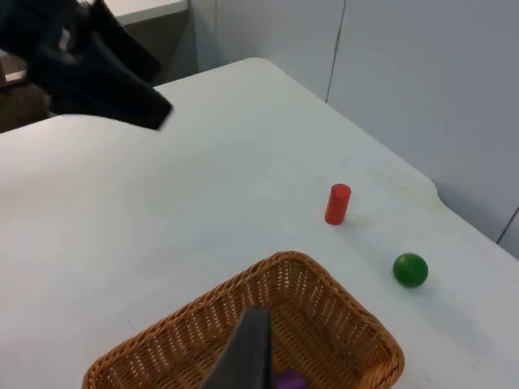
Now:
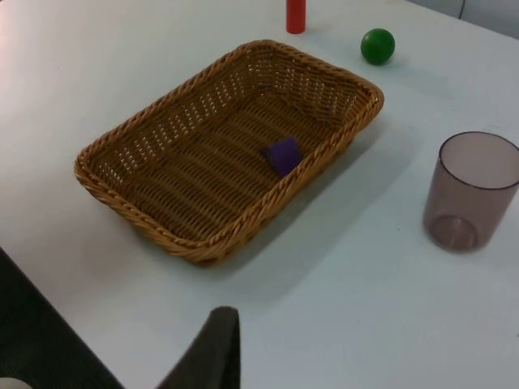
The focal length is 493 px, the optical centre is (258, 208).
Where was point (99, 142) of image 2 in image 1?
[113, 354]
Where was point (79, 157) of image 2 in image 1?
[90, 372]
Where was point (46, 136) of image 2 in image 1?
[69, 301]
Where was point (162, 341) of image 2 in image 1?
out of view
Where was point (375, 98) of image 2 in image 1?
[395, 361]
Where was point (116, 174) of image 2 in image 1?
[122, 384]
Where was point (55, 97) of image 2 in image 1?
[88, 253]
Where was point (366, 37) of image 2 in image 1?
[400, 259]
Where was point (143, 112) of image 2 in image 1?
[164, 322]
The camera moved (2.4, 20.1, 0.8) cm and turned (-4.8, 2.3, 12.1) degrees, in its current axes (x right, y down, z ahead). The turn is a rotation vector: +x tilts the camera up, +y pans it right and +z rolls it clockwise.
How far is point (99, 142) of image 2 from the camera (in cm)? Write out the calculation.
Same point in image 1: (113, 354)
Lens distortion: small
Without the rotation = (113, 354) rotated by (4.8, -2.3, -12.1) degrees = (124, 340)
Parallax in y = 340 − 142 = 198 px
Pixels from centre = 340 − 208 = 132 px
Depth = (focal length × move down − pixels from centre × move ahead) ÷ parallax = (493 × 20.1 − 132 × 0.8) ÷ 198 = (9909.3 − 105.6) ÷ 198 = 9803.7 ÷ 198 = 49.5 cm
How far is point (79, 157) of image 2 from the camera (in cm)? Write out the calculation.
Same point in image 1: (90, 372)
Lens distortion: small
Without the rotation = (90, 372) rotated by (4.8, -2.3, -12.1) degrees = (106, 362)
Parallax in y = 362 − 157 = 205 px
Pixels from centre = 362 − 208 = 154 px
Depth = (focal length × move down − pixels from centre × move ahead) ÷ parallax = (493 × 20.1 − 154 × 0.8) ÷ 205 = (9909.3 − 123.2) ÷ 205 = 9786.1 ÷ 205 = 47.7 cm
